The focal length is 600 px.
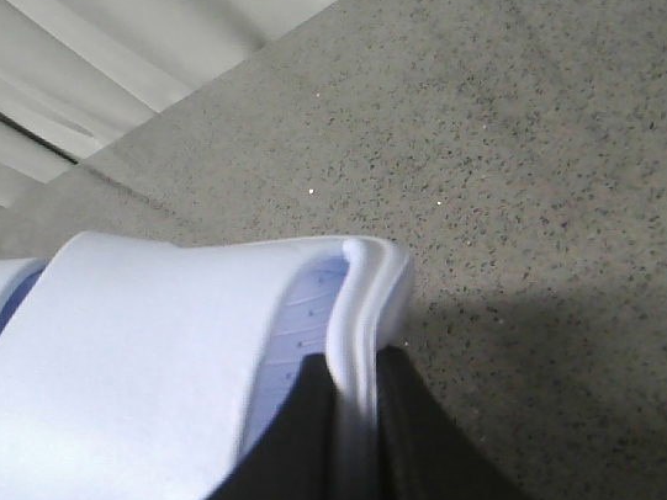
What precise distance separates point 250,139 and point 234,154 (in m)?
0.022

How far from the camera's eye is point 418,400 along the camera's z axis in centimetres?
9.4

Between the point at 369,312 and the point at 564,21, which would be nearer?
the point at 369,312

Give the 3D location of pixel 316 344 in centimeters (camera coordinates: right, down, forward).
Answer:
(-0.4, 2.2, 14.1)

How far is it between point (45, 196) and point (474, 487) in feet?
3.286

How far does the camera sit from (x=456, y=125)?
36.1cm

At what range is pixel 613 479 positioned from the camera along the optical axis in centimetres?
21.4

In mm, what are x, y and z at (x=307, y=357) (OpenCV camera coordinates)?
(-5, 20, 111)

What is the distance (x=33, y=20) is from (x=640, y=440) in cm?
69.6

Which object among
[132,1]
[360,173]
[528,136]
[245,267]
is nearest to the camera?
[245,267]

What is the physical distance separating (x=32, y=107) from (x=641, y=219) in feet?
2.610

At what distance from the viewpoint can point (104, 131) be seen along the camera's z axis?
823mm

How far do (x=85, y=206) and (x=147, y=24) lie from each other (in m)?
0.271

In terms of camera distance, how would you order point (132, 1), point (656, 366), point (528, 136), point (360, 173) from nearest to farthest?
point (656, 366)
point (528, 136)
point (360, 173)
point (132, 1)

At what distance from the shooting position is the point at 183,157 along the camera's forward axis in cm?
64.2

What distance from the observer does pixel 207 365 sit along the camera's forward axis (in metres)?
0.146

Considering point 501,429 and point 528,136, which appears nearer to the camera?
point 501,429

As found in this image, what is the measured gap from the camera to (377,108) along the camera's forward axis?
1.406ft

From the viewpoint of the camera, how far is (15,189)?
1.008m

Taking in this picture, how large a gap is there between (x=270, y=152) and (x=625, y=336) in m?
0.344

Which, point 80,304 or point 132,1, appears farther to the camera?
point 132,1

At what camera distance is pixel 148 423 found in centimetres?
14.3

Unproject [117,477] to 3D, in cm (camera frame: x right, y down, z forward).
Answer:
(-4.8, 5.1, 13.9)
